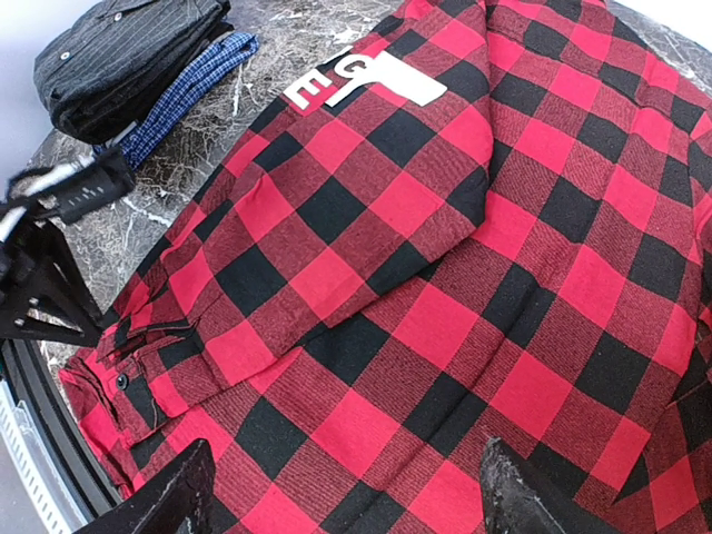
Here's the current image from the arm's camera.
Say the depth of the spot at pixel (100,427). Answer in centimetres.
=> Roughly 25.6 cm from the viewpoint.
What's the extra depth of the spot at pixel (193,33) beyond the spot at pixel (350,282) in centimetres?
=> Roughly 8.6 cm.
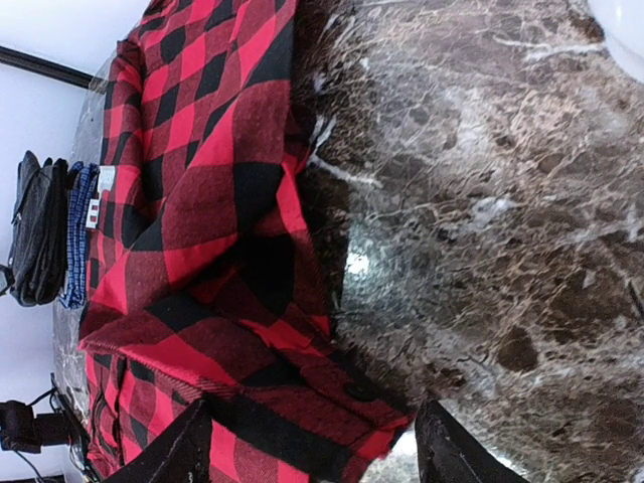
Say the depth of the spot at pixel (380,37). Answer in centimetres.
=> Roughly 16.0 cm from the viewpoint.
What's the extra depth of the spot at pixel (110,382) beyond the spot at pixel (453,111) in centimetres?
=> Roughly 16.0 cm.
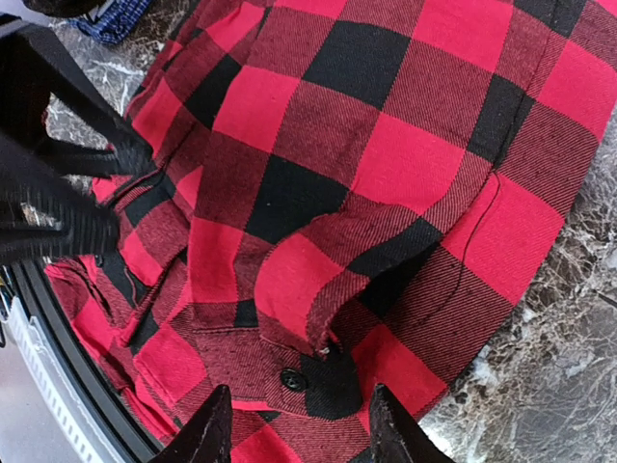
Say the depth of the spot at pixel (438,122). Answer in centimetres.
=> Roughly 12.3 cm from the viewpoint.
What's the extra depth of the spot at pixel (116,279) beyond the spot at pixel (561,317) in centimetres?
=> Roughly 7.1 cm.
